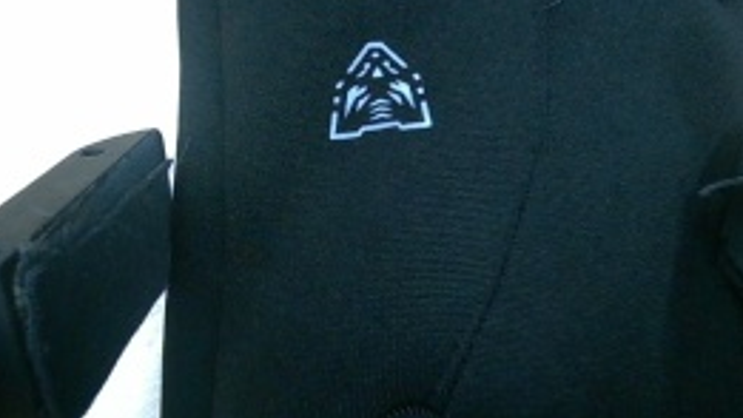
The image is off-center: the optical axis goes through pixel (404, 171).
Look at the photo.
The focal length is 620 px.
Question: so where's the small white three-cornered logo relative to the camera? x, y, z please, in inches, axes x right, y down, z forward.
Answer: (-0.2, -0.5, 3.8)

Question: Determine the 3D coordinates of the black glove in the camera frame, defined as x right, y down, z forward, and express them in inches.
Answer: (0.5, 0.2, 3.6)

